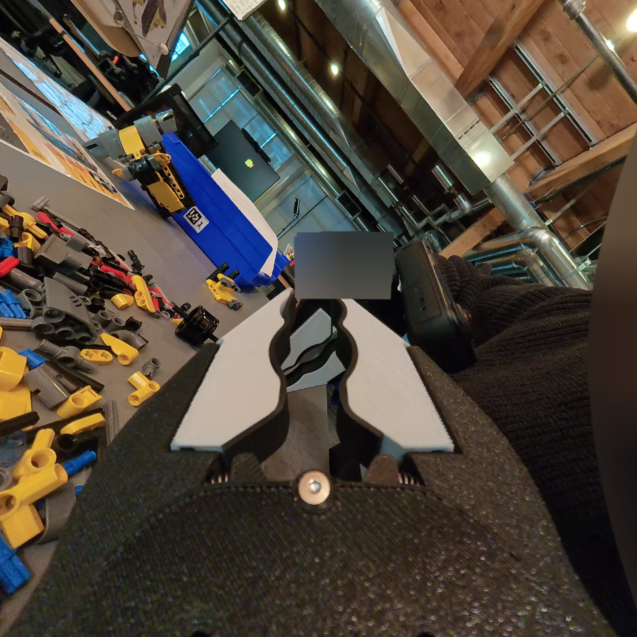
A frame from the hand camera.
Would the yellow-and-grey model at [151, 172] be more than 270 mm from the camera in this shot? Write 1 for yes and 0 for no.
1
Camera-to-spot at [122, 316] range?
The camera is 184 mm from the spot at [122, 316].
Please tell me the depth of the black knit sleeve at [517, 344] as seen from the camera.
I'd say 303 mm.
The blue bin at [220, 220] — depth?
The camera is 480 mm from the blue bin at [220, 220].
Not the pixel distance, the real one: how far is the yellow-and-grey model at [151, 172] from the blue bin at [220, 220]?
Just about 146 mm.
Which is the far one, the spot at [96, 65] or the spot at [137, 168]?
The spot at [96, 65] lies farther out.
For this image, determine the depth of the spot at [83, 43].
Depth: 2578 mm.
Could you figure out which of the spot at [192, 337] and the spot at [59, 317] is farther away?
It would be the spot at [192, 337].
